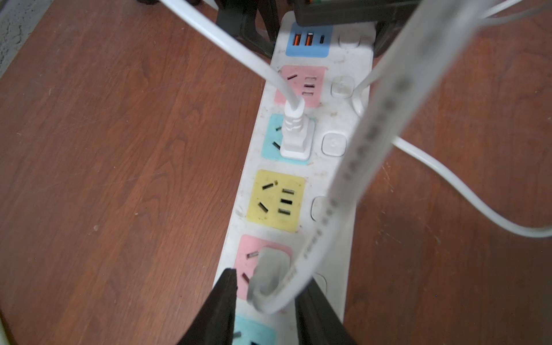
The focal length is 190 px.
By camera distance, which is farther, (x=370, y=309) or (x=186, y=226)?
(x=186, y=226)

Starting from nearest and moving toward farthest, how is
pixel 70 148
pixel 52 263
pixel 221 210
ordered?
pixel 221 210
pixel 52 263
pixel 70 148

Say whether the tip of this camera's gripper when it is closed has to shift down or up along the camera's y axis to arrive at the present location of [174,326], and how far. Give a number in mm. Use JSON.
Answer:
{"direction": "down", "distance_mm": 59}

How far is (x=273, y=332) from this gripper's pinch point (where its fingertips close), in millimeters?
30

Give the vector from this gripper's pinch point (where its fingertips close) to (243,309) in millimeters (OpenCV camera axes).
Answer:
(-15, 21, 12)

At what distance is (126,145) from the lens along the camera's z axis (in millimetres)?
205

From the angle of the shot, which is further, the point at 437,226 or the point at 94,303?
the point at 94,303

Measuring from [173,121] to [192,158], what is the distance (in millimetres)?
49

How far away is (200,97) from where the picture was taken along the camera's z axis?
201 millimetres

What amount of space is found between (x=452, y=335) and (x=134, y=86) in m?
0.341

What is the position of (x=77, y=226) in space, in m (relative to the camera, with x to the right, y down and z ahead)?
(-0.187, 0.051, 0.190)

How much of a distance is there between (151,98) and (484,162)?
298 millimetres

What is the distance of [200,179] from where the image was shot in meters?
0.175

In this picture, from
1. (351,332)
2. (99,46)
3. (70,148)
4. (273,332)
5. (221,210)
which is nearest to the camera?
(273,332)

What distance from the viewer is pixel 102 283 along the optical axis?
0.551ft

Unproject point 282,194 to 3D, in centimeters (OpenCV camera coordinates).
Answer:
(0.8, 1.4, 12.1)

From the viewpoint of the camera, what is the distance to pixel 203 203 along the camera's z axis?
0.550 ft

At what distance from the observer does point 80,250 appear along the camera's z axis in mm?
182

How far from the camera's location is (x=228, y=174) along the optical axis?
0.170m

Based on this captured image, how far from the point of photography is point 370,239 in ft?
0.441

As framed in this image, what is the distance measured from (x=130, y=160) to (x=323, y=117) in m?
0.192

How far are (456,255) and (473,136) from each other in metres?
0.080

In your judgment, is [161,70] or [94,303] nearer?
[94,303]

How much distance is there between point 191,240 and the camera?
161mm

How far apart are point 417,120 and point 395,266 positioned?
0.103 metres

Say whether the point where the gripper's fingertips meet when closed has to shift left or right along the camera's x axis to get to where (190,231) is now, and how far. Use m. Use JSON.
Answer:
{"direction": "left", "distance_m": 0.067}

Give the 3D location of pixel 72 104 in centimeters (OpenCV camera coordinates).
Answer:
(-24.5, -7.7, 24.2)
